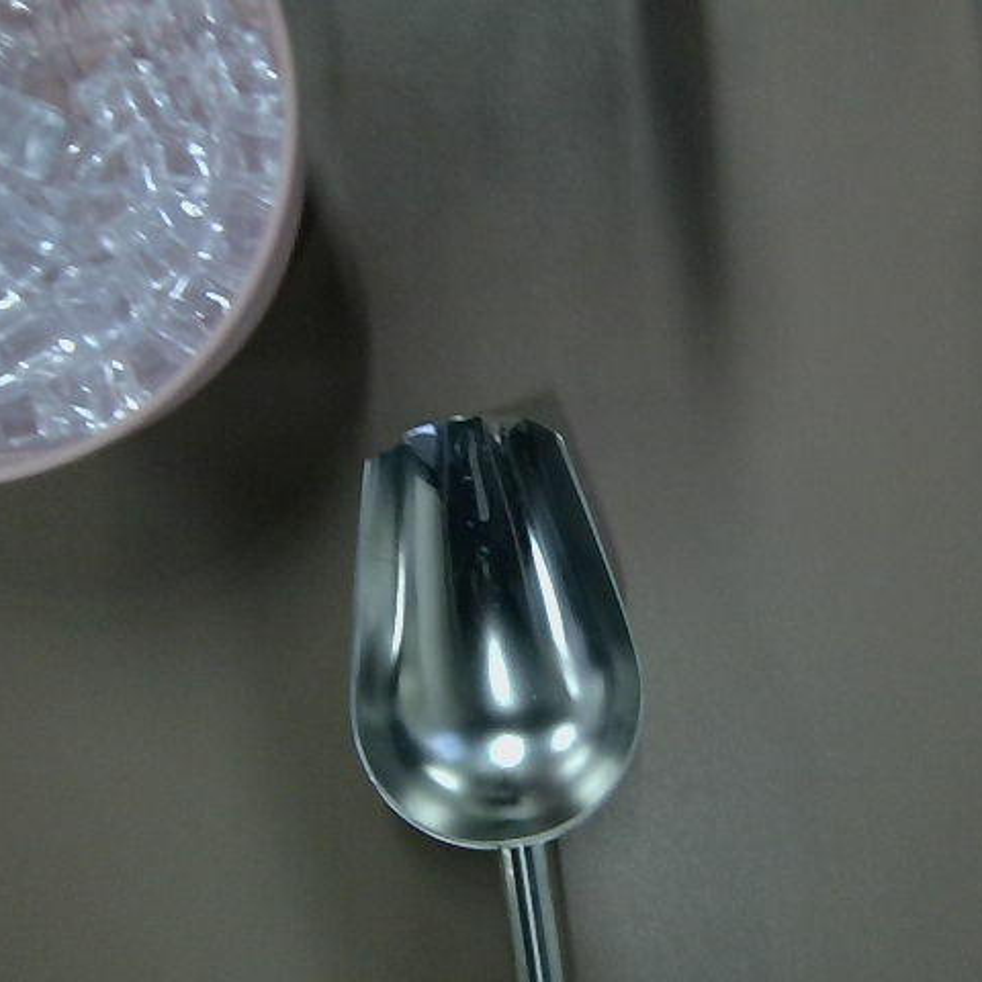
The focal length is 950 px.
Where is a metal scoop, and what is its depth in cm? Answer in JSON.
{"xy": [494, 680], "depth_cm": 32.8}
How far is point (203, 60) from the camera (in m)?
0.295
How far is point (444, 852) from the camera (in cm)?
35.8
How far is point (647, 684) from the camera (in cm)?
35.5
